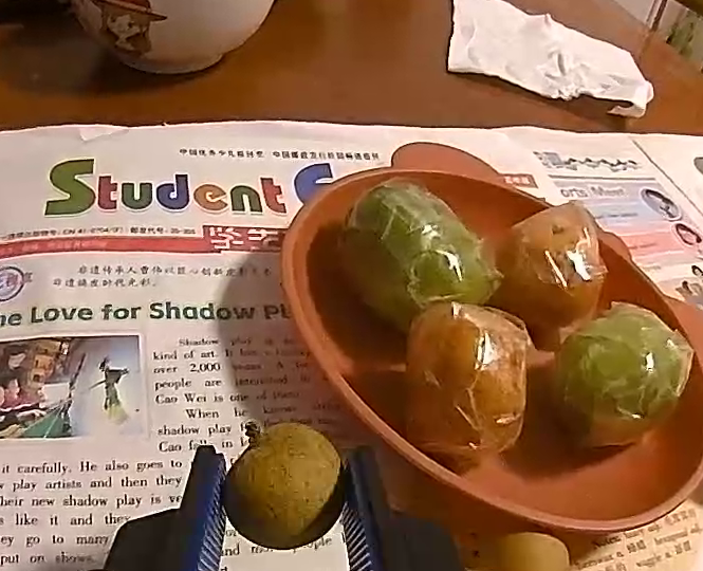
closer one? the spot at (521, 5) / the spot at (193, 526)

spot at (193, 526)

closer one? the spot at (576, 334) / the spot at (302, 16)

spot at (576, 334)

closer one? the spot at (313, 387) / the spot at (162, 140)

spot at (313, 387)

